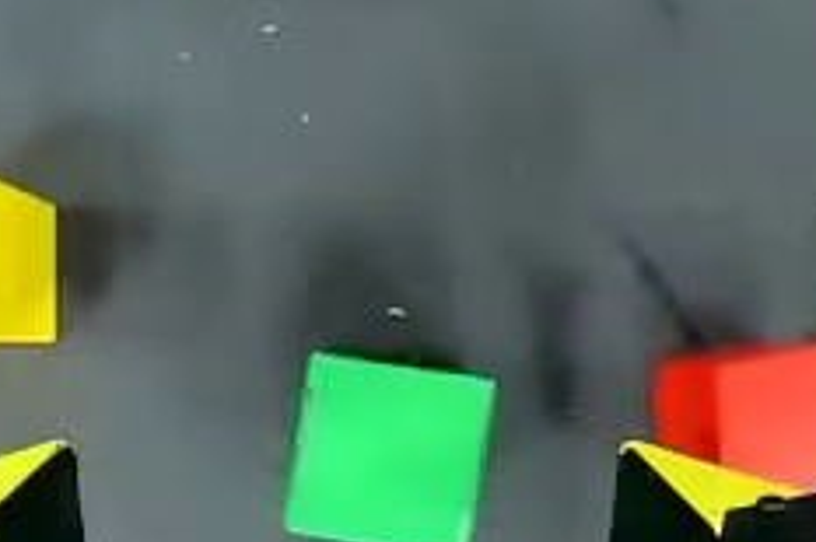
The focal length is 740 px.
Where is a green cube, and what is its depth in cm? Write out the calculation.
Location: (393, 438)
Edge pixels: (299, 442), (482, 471)
Apparent size = sqrt((482 - 299)^2 + (471 - 442)^2) = 185 px
Real size ≈ 3.0 cm
Distance = focal length * real size / apparent size = 740 * 3.0 / 185 = 12.0 cm
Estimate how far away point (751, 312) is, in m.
0.144
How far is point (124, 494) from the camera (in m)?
0.140
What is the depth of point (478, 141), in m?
0.154
